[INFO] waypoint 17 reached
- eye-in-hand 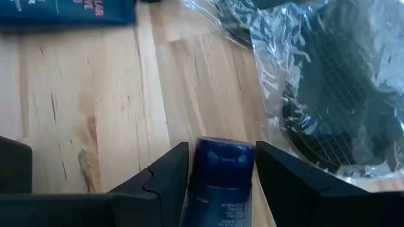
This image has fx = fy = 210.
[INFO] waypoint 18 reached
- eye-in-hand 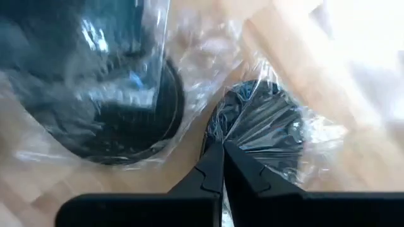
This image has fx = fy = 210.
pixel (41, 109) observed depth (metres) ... 0.114
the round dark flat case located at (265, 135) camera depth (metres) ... 0.129
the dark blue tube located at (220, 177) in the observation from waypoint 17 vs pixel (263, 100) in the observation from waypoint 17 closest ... dark blue tube located at (220, 177) in the observation from waypoint 17
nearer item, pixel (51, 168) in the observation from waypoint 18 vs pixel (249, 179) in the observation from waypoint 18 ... pixel (249, 179) in the observation from waypoint 18
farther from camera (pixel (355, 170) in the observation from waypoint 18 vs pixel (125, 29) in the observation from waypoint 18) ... pixel (355, 170) in the observation from waypoint 18
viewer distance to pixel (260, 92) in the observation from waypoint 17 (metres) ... 0.119
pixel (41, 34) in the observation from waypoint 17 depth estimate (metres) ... 0.138
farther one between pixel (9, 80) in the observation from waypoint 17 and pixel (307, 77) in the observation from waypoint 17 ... pixel (9, 80) in the observation from waypoint 17
